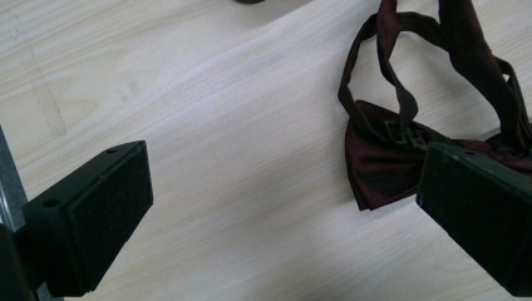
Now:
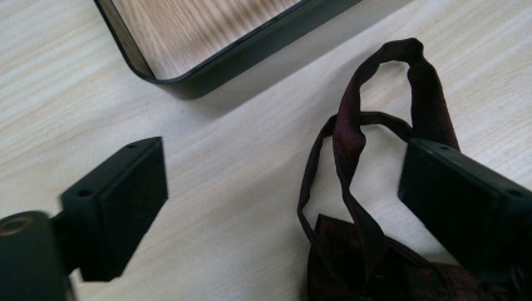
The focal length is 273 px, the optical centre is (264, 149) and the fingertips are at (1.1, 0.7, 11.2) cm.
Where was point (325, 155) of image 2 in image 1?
[362, 56]
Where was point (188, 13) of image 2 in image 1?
out of view
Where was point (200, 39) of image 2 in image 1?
out of view
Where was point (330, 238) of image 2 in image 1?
[369, 116]
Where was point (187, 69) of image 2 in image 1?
out of view
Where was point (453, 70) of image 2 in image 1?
out of view
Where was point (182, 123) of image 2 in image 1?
[240, 23]
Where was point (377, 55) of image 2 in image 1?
out of view
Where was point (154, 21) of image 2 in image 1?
out of view
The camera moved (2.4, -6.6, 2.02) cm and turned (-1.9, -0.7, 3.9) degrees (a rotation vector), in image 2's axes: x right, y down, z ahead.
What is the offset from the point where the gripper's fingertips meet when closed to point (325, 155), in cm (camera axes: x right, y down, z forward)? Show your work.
Same point in image 1: (362, 56)
Lens distortion: small
Corrected for the turn = (362, 56) rotated by (1.9, 0.7, -3.9) degrees = (360, 39)
Disparity in y = 39 - 155 = -116 px
Pixels from centre = 39 - 149 = -110 px
Depth = (focal length * move down - pixels from centre * move ahead) / disparity = (273 * (-6.6) - (-110) * 2.02) / (-116) = (-1801.8 - (-222.2)) / (-116) = -1579.6 / (-116) = 13.6 cm
Right of the camera = (x - centre x) * depth / focal length = (325 - 264) * 13.6 / 273 = 3.0 cm
Down from the camera = (y - centre y) * depth / focal length = (155 - 149) * 13.6 / 273 = 0.3 cm
From the fingertips = (right, down, depth) - fingertips = (3.0, 0.3, 13.6) - (1.1, 0.7, 11.2) = (1.9, -0.4, 2.4) cm
Between the fingers? no
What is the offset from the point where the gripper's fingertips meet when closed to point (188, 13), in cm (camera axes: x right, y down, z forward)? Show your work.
Same point in image 1: out of view, so can't triangulate
Estimated depth: about 13.2 cm
Right of the camera = (x - centre x) * depth / focal length = (188 - 264) * 13.2 / 273 = -3.7 cm
Down from the camera = (y - centre y) * depth / focal length = (13 - 149) * 13.2 / 273 = -6.6 cm
From the fingertips = (right, down, depth) - fingertips = (-3.7, -6.6, 13.2) - (1.1, 0.7, 11.2) = (-4.8, -7.3, 2.0) cm
Between the fingers? no
